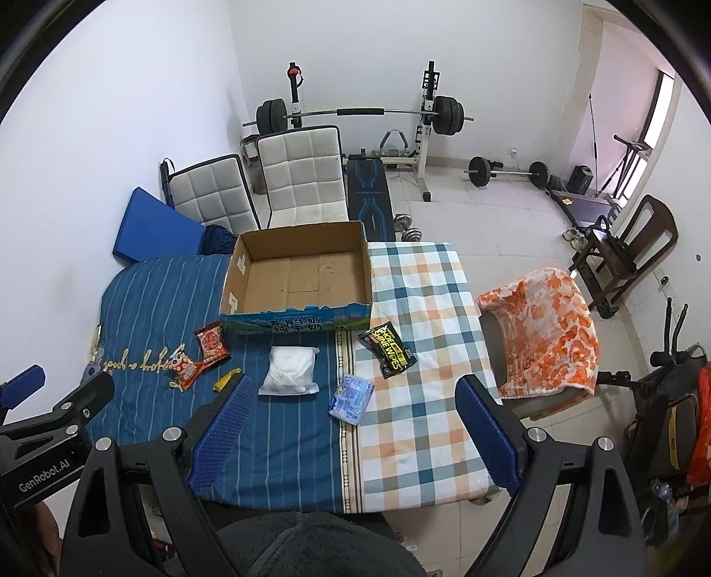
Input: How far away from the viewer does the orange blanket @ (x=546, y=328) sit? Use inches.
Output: 23.8
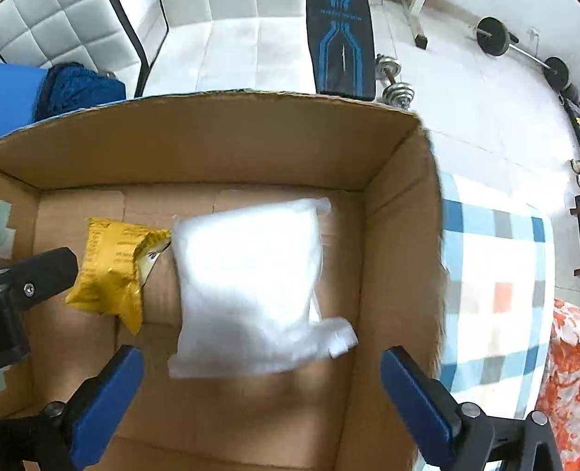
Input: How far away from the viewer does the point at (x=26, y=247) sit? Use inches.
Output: 7.6
